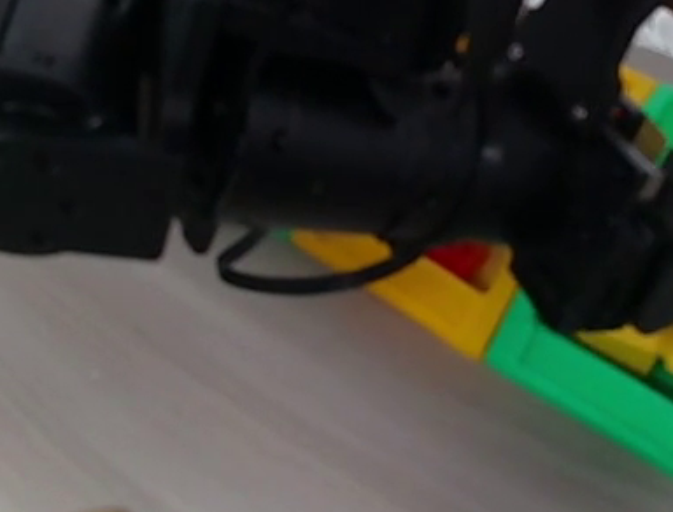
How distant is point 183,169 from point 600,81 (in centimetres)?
11.8

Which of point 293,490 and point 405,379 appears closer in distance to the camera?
point 293,490

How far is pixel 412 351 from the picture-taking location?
14.71 inches

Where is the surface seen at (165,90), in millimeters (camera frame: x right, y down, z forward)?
(-38, -35, 154)

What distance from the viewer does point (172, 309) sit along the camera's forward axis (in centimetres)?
40.2

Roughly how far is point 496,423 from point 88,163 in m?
0.25

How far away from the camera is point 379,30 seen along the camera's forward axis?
0.15m

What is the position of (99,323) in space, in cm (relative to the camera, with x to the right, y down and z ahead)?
(-13.7, 3.9, 40.0)

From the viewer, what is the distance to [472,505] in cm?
31.9

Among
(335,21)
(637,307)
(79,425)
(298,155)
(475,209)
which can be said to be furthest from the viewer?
(79,425)

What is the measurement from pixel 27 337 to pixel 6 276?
2.06 inches

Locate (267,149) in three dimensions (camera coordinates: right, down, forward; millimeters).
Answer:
(-17, -25, 172)

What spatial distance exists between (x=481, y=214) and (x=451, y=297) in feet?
0.46

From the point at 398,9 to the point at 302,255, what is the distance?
0.28 meters

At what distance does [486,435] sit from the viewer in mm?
340

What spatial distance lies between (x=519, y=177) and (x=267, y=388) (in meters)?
0.21

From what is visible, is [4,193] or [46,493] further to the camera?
[46,493]

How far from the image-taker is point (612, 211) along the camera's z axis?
0.20 meters

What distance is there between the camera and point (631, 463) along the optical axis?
1.052 feet

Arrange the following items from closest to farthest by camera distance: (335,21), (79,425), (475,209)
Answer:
1. (335,21)
2. (475,209)
3. (79,425)

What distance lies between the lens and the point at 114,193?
6.28 inches

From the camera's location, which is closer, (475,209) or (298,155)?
(298,155)

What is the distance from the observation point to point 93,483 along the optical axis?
340mm
